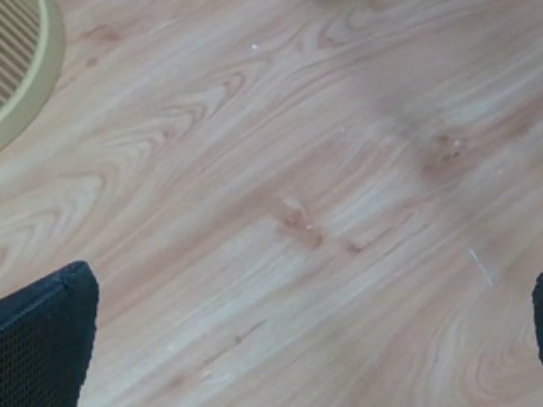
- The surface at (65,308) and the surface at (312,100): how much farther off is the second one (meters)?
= 0.285
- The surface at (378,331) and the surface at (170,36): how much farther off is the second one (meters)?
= 0.085
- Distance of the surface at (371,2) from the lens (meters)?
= 0.432
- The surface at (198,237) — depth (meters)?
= 0.406
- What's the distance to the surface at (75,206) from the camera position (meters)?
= 0.427
